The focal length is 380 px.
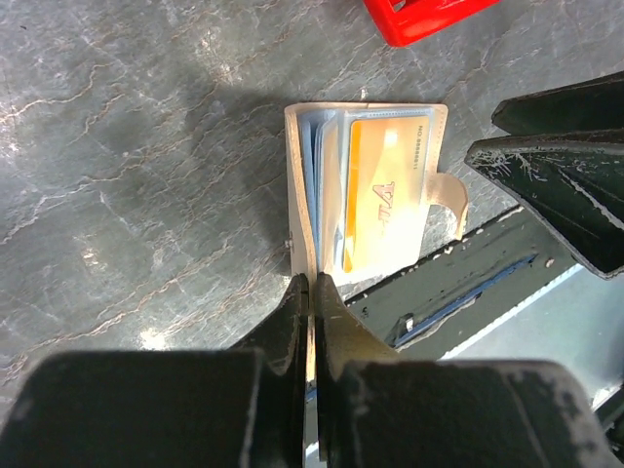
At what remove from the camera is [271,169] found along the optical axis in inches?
7.29

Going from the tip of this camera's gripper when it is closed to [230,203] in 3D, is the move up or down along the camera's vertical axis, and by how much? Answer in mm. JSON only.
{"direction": "up", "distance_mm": 35}

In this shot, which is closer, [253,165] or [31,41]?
[31,41]

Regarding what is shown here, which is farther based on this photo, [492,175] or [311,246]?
[492,175]

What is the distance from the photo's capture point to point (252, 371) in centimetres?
3.6

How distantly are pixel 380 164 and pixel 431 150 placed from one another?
0.128 ft

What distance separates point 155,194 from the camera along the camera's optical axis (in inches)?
6.43

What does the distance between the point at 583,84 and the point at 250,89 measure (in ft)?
0.50

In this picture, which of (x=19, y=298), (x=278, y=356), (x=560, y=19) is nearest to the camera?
(x=278, y=356)

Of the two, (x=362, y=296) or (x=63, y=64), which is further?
(x=362, y=296)

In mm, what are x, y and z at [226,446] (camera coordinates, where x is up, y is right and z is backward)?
(-17, -7, -30)

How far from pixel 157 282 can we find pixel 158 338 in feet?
0.11

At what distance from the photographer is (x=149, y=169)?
0.518 ft

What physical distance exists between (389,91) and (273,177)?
0.251 ft

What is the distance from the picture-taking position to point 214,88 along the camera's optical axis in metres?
0.16

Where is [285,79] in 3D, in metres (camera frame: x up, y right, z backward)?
(0.069, -0.015, -0.170)

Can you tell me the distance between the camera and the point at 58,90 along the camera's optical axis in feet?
0.43

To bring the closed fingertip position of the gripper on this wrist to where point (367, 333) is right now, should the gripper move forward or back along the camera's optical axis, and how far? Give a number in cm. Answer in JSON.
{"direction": "back", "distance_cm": 6.0}

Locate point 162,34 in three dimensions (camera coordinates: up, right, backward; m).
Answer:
(0.074, -0.058, -0.140)

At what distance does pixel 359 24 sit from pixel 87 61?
0.377 feet

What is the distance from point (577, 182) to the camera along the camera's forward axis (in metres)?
0.16

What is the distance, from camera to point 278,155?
18.4cm

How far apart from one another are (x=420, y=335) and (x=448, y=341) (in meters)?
0.04

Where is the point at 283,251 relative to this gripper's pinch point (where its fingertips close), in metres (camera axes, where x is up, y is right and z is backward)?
(0.011, -0.017, -0.060)

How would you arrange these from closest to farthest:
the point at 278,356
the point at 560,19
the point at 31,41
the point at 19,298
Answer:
1. the point at 278,356
2. the point at 31,41
3. the point at 19,298
4. the point at 560,19

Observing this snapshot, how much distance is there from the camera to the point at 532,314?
0.40 m

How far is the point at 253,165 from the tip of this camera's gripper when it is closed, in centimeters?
6.7
